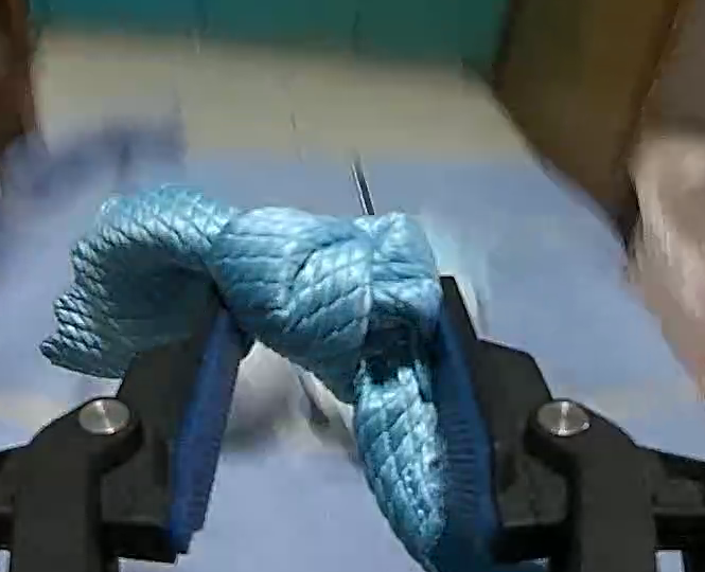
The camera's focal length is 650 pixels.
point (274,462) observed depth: 27.3 cm
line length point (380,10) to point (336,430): 157.1 cm
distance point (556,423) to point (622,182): 127.3 cm
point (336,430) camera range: 29.1 cm
